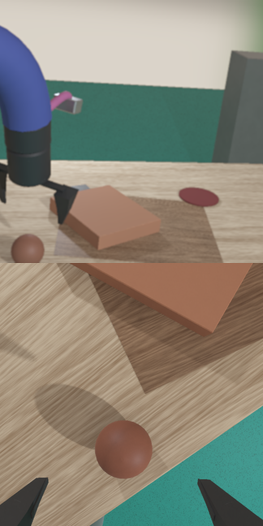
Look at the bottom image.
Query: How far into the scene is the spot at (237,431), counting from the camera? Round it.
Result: approximately 1.13 meters
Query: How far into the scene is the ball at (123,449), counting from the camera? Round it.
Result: approximately 0.21 meters
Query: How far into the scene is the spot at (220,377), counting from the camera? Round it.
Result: approximately 0.26 meters
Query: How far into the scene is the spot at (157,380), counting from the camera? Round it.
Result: approximately 0.26 meters
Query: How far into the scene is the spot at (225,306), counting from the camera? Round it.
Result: approximately 0.22 meters
